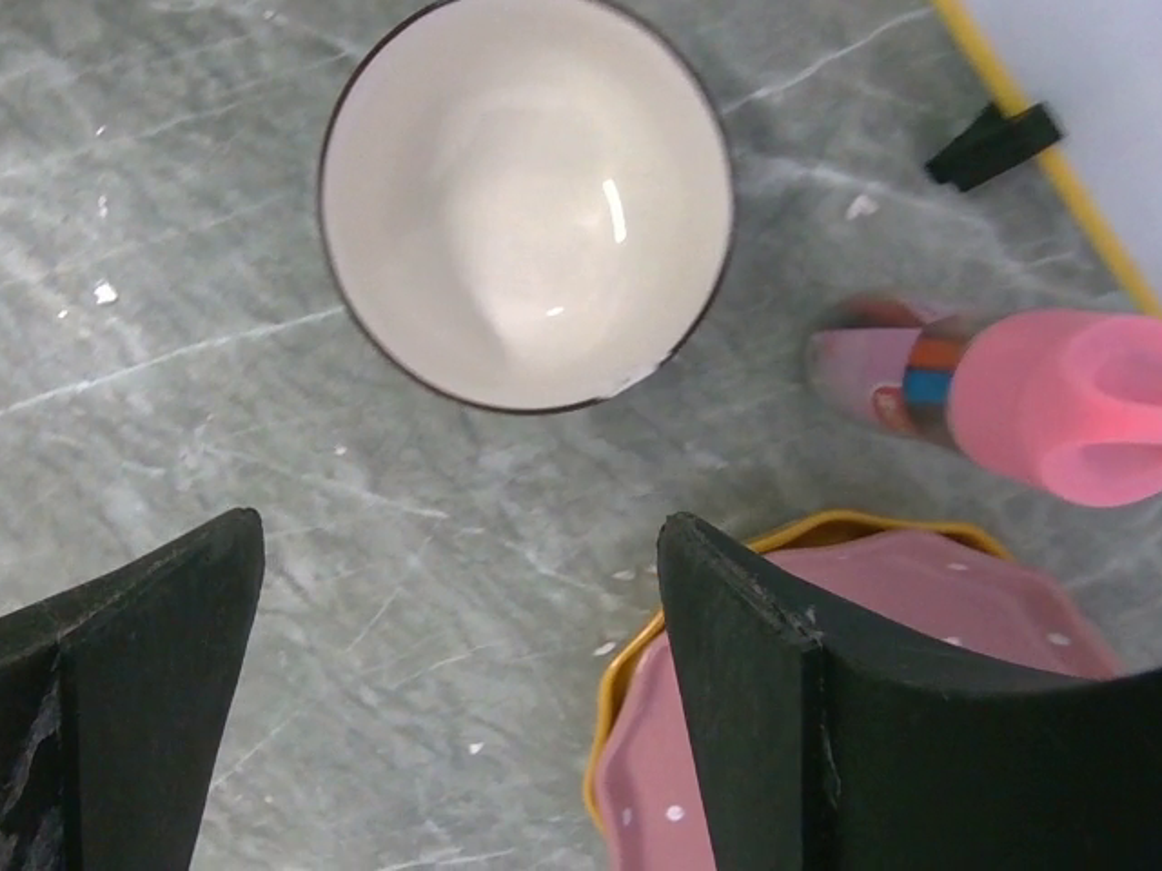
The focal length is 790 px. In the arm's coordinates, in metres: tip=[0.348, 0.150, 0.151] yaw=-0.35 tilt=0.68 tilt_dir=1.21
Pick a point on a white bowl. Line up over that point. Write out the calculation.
White bowl: at (525, 171)
Where the gripper would land: (472, 408)
Error right in the image ≈ 0.018 m
Error up in the image ≈ 0.081 m
Image right, in the arm's axes = (cos(yaw), sin(yaw)) = (cos(-0.35), sin(-0.35)) = (0.939, -0.343)
Image up, in the arm's axes = (-sin(yaw), cos(yaw)) = (0.343, 0.939)
Move = error right × image right + error up × image up = 0.018 × (0.939, -0.343) + 0.081 × (0.343, 0.939) = (0.045, 0.070) m
New position = tip + move = (0.348, 0.150) + (0.045, 0.070) = (0.393, 0.220) m
Length of the move = √(0.045² + 0.070²) = 0.083 m
Lined up before moving (within 0.02 m)? 0.083 ≥ 0.02, so no
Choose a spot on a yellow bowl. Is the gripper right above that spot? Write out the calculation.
Yellow bowl: at (830, 527)
Where the gripper would land: (472, 408)
Error right in the image ≈ 0.125 m
Error up in the image ≈ -0.039 m
Image right, in the arm's axes = (cos(yaw), sin(yaw)) = (cos(-0.35), sin(-0.35)) = (0.939, -0.343)
Image up, in the arm's axes = (-sin(yaw), cos(yaw)) = (0.343, 0.939)
Move = error right × image right + error up × image up = 0.125 × (0.939, -0.343) + (-0.039) × (0.343, 0.939) = (0.104, -0.079) m
New position = tip + move = (0.348, 0.150) + (0.104, -0.079) = (0.452, 0.071) m
Length of the move = √(0.104² + (-0.079)²) = 0.131 m
Lined up (within 0.02 m)? 0.131 ≥ 0.02, so no
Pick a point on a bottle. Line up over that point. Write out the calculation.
Bottle: at (1077, 398)
Where the gripper would land: (472, 408)
Error right in the image ≈ 0.126 m
Error up in the image ≈ 0.023 m
Image right, in the arm's axes = (cos(yaw), sin(yaw)) = (cos(-0.35), sin(-0.35)) = (0.939, -0.343)
Image up, in the arm's axes = (-sin(yaw), cos(yaw)) = (0.343, 0.939)
Move = error right × image right + error up × image up = 0.126 × (0.939, -0.343) + 0.023 × (0.343, 0.939) = (0.126, -0.022) m
New position = tip + move = (0.348, 0.150) + (0.126, -0.022) = (0.474, 0.128) m
Length of the move = √(0.126² + (-0.022)²) = 0.128 m
Lined up before moving (within 0.02 m)? 0.128 ≥ 0.02, so no
